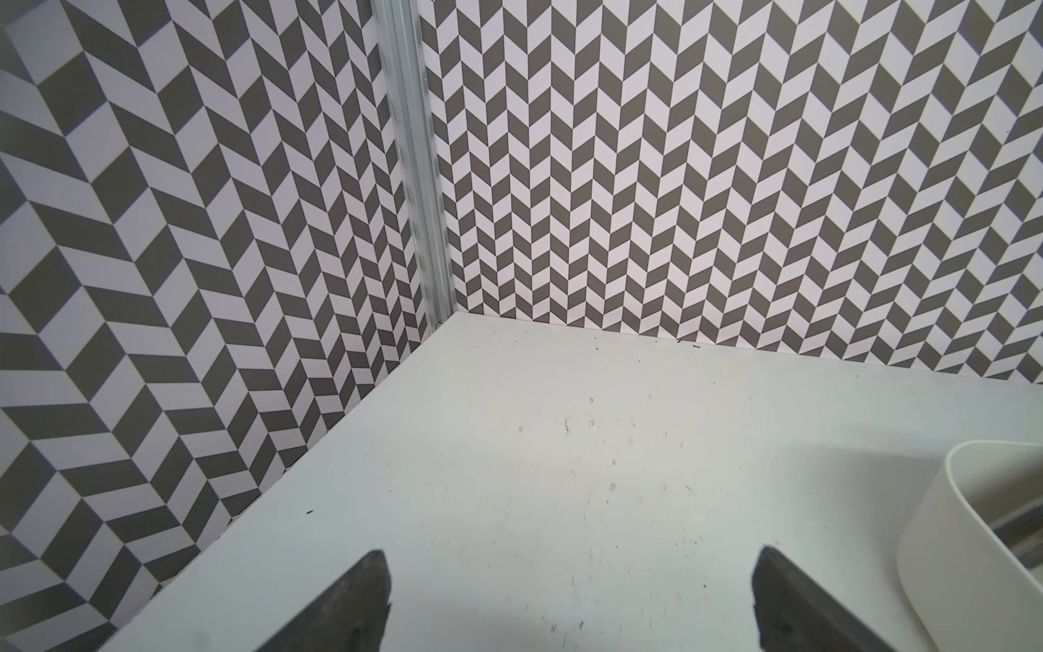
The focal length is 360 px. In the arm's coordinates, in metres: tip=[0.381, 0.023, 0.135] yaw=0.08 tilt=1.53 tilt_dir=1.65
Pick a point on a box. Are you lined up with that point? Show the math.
Box: pixel (925, 508)
Where the gripper would land if it went straight down: below the image
Gap right in the image: about 0.214 m
Gap up in the image: about 0.079 m
Image right, in the arm's axes = (cos(yaw), sin(yaw)) = (cos(0.08), sin(0.08)) = (0.997, 0.080)
Image up, in the arm's axes = (-sin(yaw), cos(yaw)) = (-0.080, 0.997)
Move = gap right * image right + gap up * image up = 0.214 * (0.997, 0.080) + 0.079 * (-0.080, 0.997) = (0.207, 0.096) m
New position = tip + move = (0.381, 0.023) + (0.207, 0.096) = (0.588, 0.119) m
Length of the move = sqrt(0.207^2 + 0.096^2) = 0.228 m
Lined up (within 0.02 m)? 0.228 >= 0.02, so no
